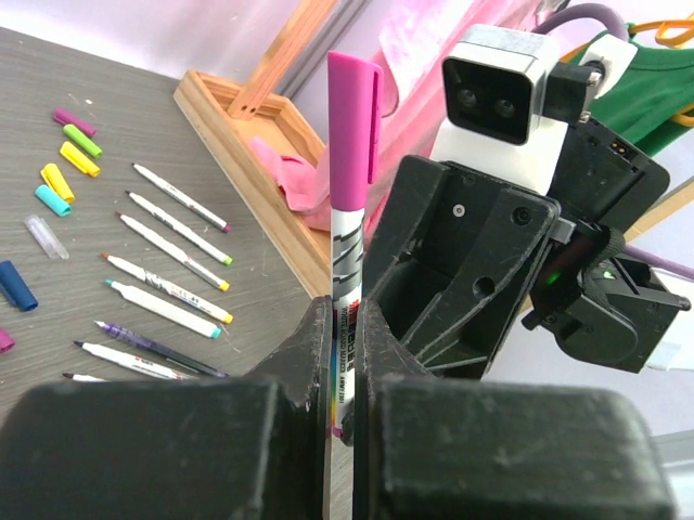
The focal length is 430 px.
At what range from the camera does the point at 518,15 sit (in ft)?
1.449

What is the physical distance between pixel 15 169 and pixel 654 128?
1.853 feet

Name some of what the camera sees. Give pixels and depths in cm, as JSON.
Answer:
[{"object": "white marker pen", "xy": [347, 271], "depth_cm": 13.3}]

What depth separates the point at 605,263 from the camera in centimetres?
27.4

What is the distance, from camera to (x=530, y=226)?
167 millimetres

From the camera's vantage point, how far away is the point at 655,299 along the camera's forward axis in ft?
0.827

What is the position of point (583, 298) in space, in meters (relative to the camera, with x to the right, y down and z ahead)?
(0.138, 0.021, 0.246)

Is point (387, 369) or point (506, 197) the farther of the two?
point (506, 197)

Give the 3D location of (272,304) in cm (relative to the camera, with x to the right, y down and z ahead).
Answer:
(-8.8, 5.1, 50.3)

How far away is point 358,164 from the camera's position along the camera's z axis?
11.6 cm

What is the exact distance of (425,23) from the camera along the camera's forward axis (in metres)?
0.337

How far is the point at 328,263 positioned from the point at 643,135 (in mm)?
353

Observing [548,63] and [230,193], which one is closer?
[548,63]

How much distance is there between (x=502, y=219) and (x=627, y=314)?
0.470 ft

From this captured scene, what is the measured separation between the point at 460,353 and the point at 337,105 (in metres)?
0.129

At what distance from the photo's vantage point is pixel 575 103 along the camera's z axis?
6.43 inches

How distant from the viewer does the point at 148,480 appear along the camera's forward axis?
0.097 ft

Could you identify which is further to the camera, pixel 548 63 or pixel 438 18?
pixel 438 18
